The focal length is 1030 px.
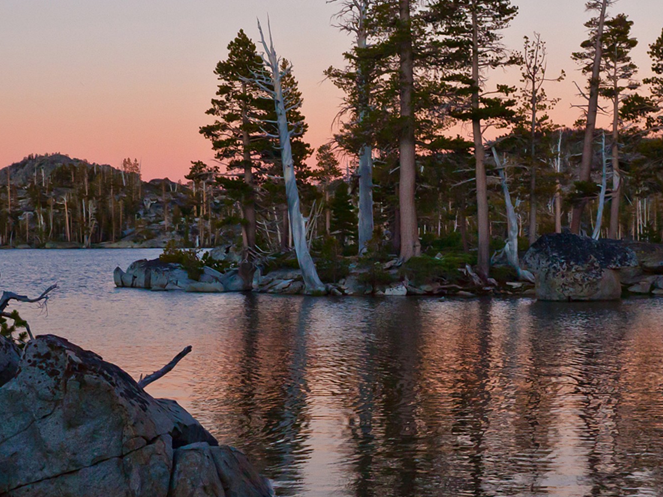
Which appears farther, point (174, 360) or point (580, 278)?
point (580, 278)

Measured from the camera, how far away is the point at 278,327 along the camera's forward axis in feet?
120

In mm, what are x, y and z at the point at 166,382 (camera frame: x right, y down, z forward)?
(-3609, 2941, 22511)

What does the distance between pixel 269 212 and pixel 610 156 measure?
24.7m

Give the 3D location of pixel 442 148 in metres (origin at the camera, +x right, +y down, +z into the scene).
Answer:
(6.18, -5.55, 57.66)

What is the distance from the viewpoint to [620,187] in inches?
2771

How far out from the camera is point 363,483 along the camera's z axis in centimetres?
1335

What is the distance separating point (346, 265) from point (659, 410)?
38.9m

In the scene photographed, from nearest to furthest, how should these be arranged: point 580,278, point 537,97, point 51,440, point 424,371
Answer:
point 51,440 → point 424,371 → point 580,278 → point 537,97

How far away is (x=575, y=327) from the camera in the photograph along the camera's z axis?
36207mm

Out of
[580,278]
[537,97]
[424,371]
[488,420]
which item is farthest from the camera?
[537,97]

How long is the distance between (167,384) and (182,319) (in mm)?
18836

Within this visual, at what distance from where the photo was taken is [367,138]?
184 ft

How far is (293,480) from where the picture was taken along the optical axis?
13.6 m

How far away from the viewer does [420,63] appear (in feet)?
184

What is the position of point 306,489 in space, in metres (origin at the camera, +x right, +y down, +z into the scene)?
(-0.32, 3.07, 13.10)

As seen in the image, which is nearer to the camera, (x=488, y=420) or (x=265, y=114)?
(x=488, y=420)

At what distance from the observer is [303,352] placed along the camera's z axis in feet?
94.0

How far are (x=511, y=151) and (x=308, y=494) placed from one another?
5263 cm

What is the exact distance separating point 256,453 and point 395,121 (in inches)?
1605

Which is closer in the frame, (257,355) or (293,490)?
(293,490)

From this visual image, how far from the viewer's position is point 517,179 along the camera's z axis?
207 ft

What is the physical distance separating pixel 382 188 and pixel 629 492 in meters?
57.0
